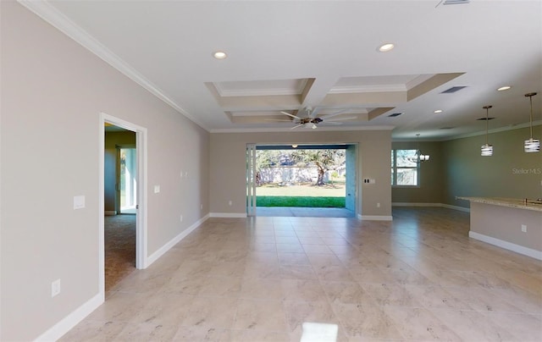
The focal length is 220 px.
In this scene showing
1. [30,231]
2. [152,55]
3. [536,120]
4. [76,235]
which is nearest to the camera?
[30,231]

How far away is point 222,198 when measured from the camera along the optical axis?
6879mm

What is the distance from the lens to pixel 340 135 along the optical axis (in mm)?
6598

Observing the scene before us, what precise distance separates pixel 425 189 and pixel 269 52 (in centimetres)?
945

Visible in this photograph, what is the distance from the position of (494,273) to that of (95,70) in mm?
5541

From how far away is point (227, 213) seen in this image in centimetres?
686

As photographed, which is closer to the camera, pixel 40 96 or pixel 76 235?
pixel 40 96

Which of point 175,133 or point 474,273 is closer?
point 474,273

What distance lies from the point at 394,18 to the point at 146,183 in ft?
11.6

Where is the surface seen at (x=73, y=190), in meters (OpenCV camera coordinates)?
(-1.80, 0.17, 2.02)

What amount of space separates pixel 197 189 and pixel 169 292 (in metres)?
3.34

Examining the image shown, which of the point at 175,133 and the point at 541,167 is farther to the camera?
the point at 541,167

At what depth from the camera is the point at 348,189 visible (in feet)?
28.0

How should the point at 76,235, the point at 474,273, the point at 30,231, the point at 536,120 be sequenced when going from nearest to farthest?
1. the point at 30,231
2. the point at 76,235
3. the point at 474,273
4. the point at 536,120

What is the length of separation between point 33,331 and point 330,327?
2.38m

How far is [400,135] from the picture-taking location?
8133 mm

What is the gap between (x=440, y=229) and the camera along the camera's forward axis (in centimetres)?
550

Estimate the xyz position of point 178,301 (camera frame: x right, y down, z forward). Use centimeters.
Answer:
(-100, 142, 241)

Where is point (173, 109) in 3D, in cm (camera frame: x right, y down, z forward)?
(-184, -116, 419)

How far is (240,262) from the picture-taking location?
3436mm

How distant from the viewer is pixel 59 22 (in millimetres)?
1843

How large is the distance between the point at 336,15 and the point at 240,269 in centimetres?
318

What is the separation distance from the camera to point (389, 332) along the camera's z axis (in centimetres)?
197
